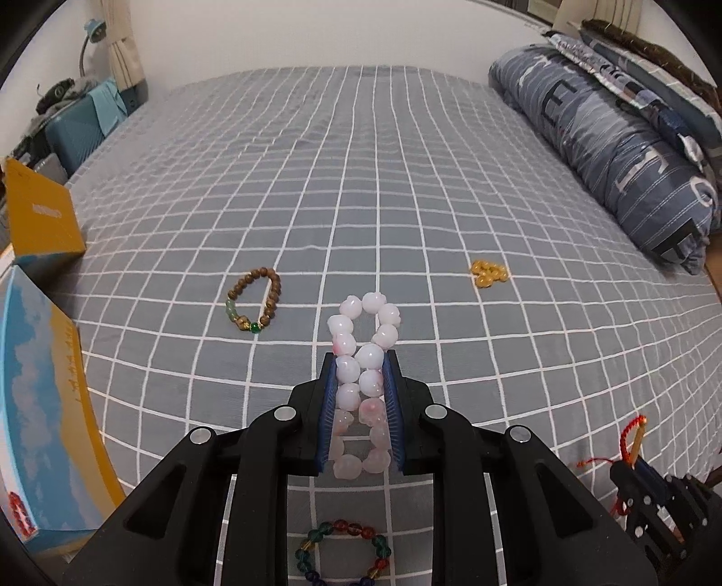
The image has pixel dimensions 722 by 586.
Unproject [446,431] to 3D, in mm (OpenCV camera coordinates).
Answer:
(23, 36, 65)

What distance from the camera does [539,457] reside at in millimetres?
50

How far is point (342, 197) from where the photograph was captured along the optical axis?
1.126 feet

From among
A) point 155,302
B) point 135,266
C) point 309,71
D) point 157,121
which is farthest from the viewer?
point 309,71

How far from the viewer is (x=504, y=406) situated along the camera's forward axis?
18.7 centimetres

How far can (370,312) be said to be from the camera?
0.135m

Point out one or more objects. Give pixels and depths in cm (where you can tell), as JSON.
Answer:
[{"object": "pink bead bracelet", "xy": [363, 334]}, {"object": "multicoloured bead bracelet", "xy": [343, 557]}, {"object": "brown wooden bead bracelet", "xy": [255, 300]}, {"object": "grey checked bedsheet", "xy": [406, 180], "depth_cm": 38.3}, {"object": "yellow box", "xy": [41, 221]}, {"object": "rolled blue quilt", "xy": [609, 149]}]

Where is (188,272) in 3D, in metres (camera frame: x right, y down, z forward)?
(-0.180, -0.025, 0.253)

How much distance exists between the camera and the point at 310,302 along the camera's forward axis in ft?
0.782

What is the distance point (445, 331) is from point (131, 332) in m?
0.297

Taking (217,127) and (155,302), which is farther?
(217,127)

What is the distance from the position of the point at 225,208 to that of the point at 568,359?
0.436 metres

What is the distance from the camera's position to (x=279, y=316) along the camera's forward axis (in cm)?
22.8

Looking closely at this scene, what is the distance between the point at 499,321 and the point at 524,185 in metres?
0.340

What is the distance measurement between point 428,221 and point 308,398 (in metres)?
0.285

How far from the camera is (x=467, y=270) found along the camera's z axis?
27.1 cm

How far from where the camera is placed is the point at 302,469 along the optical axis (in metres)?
0.061

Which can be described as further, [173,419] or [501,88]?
[501,88]
